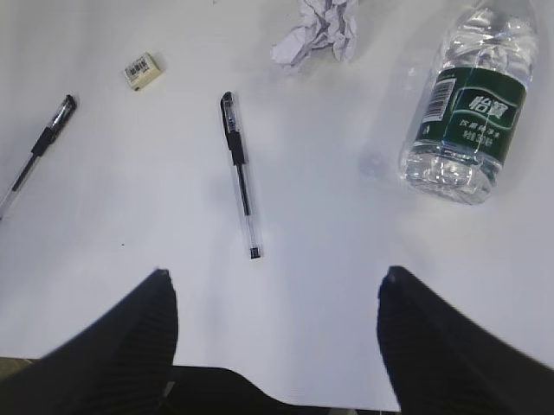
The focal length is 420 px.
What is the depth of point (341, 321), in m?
0.34
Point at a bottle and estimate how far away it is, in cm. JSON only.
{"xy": [467, 113], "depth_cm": 28.0}
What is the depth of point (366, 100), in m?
0.36
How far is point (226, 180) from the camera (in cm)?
38.0
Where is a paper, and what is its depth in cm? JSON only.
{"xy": [320, 29], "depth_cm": 33.8}
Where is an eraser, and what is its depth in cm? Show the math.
Location: (143, 71)
Endpoints: (128, 82), (156, 61)
Span in pixels = √((156 − 128)² + (82 − 61)²) = 35 px
True span ≈ 3.3 cm
Distance = focal length × true span ÷ span in pixels = 420 × 3.3 ÷ 35 = 39.6 cm
